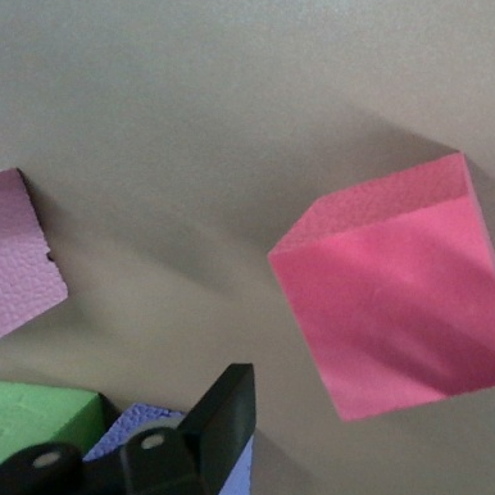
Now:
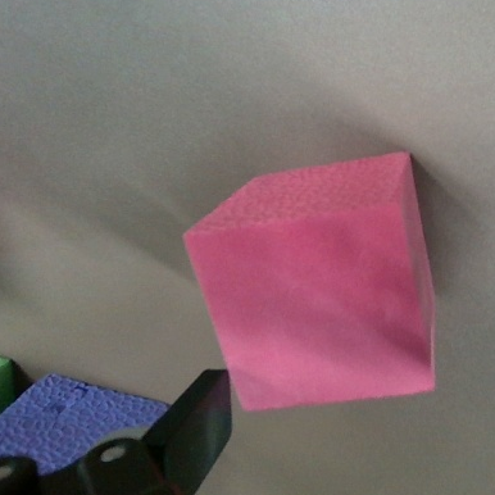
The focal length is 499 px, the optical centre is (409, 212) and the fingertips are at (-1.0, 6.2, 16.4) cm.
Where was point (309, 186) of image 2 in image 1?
[375, 197]
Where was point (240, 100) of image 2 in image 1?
[293, 119]
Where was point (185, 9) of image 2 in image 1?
[235, 39]
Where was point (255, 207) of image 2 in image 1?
[328, 221]
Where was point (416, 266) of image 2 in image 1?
[489, 256]
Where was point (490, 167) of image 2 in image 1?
out of view
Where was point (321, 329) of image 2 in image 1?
[407, 331]
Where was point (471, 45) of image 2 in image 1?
out of view
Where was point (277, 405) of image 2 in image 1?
[372, 413]
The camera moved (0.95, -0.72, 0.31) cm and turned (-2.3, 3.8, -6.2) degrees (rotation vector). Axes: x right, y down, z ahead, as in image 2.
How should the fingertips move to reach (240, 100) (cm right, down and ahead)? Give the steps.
Match in image 1: (293, 119)
Lens distortion: small
With the camera's turn undone = (293, 119) rotated by (2.3, -3.8, 6.2) degrees = (269, 82)
Shift in x = 269 - 240 = 29 px
Pixels from centre = 269 - 409 = -140 px
Depth = (focal length * move right - pixels from centre * move ahead) / shift = (499 * 0.95 - (-140) * 0.31) / 29 = (474.05 - (-43.4)) / 29 = 517.45 / 29 = 17.8 cm
Right of the camera = (x - centre x) * depth / focal length = (240 - 409) * 17.8 / 499 = -6.0 cm
Down from the camera = (y - centre y) * depth / focal length = (100 - 212) * 17.8 / 499 = -4.0 cm
From the fingertips = (right, down, depth) - fingertips = (-6.0, -4.0, 17.8) - (-1.0, 6.2, 16.4) = (-5.0, -10.2, 1.4) cm
Between the fingers? no
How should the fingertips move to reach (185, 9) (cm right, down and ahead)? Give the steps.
Match in image 1: (235, 39)
Lens distortion: small
With the camera's turn undone = (235, 39) rotated by (2.3, -3.8, 6.2) degrees = (216, -9)
Shift in x = 216 - 185 = 31 px
Pixels from centre = 216 - 409 = -193 px
Depth = (focal length * move right - pixels from centre * move ahead) / shift = (499 * 0.95 - (-193) * 0.31) / 31 = (474.05 - (-59.83)) / 31 = 533.88 / 31 = 17.2 cm
Right of the camera = (x - centre x) * depth / focal length = (185 - 409) * 17.2 / 499 = -7.7 cm
Down from the camera = (y - centre y) * depth / focal length = (9 - 212) * 17.2 / 499 = -7.0 cm
From the fingertips = (right, down, depth) - fingertips = (-7.7, -7.0, 17.2) - (-1.0, 6.2, 16.4) = (-6.7, -13.2, 0.8) cm
Between the fingers? no
